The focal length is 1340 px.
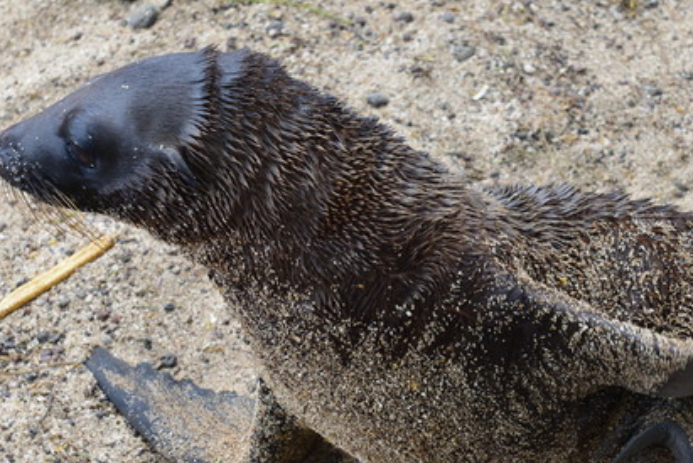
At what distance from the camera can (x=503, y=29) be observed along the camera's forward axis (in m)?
5.78

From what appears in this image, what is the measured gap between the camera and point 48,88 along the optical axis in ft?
19.0

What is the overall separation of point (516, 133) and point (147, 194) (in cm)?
203

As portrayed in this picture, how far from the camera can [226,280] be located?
4.05 meters

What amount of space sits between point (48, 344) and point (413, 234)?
72.2 inches

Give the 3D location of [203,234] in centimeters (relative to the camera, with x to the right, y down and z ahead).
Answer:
(-42, 1, 393)

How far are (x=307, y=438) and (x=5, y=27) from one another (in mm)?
2666

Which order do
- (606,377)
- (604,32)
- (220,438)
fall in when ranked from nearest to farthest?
(606,377) < (220,438) < (604,32)

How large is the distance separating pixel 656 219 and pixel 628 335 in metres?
0.52

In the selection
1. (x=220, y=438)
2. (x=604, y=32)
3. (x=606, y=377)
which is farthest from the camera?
(x=604, y=32)

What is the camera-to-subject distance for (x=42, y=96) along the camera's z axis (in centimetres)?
578

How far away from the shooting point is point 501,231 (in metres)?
3.92

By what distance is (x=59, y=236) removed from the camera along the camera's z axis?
17.3ft

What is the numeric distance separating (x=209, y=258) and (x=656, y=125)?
2.29 metres

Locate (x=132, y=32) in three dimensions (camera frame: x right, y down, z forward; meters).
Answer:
(-0.94, -0.88, 6.00)

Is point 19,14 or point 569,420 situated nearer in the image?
point 569,420

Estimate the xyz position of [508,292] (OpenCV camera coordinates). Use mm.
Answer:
(454, 170, 3753)

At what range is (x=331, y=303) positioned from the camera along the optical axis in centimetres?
389

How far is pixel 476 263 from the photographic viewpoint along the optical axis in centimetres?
379

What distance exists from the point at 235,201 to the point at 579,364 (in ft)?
3.54

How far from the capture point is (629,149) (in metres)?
5.40

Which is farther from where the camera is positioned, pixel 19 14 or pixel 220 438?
pixel 19 14
